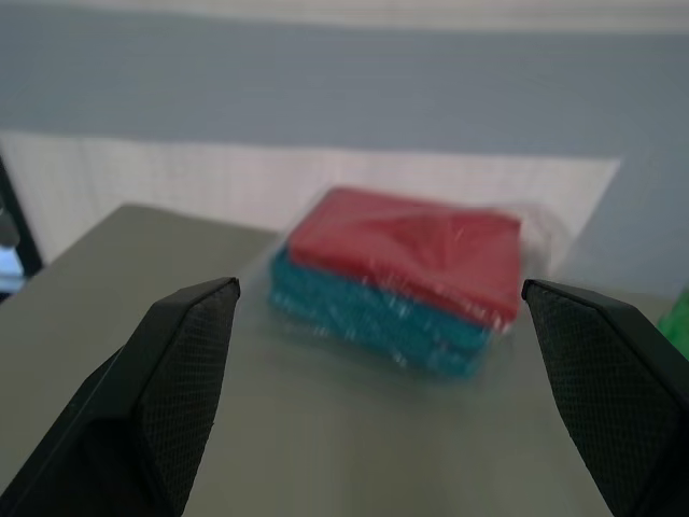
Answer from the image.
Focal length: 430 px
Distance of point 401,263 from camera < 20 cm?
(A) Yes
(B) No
B
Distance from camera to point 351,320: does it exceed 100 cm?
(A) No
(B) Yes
A
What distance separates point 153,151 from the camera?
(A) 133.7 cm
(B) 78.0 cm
B
